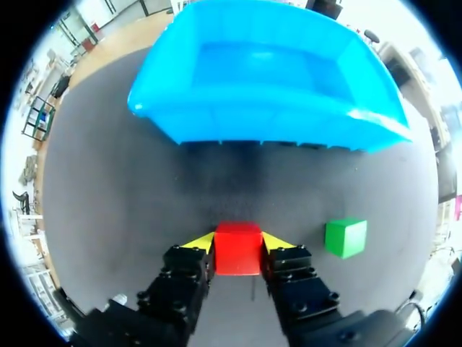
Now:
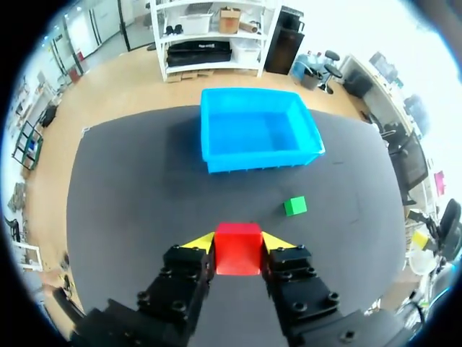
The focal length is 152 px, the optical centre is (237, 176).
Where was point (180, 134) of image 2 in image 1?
hidden
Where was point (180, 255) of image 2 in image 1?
on the gripper
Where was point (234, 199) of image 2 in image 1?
[225, 205]
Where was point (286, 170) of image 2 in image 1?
[340, 156]
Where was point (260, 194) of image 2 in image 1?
[284, 202]
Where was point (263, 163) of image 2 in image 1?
[304, 131]
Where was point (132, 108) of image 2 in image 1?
hidden
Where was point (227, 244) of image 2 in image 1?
moved
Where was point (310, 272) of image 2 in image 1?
on the gripper
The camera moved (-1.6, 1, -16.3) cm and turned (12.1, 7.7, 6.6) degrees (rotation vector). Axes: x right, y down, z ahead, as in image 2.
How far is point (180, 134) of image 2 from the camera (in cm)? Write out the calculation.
Match in image 1: hidden, so can't triangulate
Depth by eye ~ 31.2 cm
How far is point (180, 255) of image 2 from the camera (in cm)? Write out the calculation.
Match in image 1: it moves with the camera, so can't triangulate
Depth by eye ~ 7.6 cm
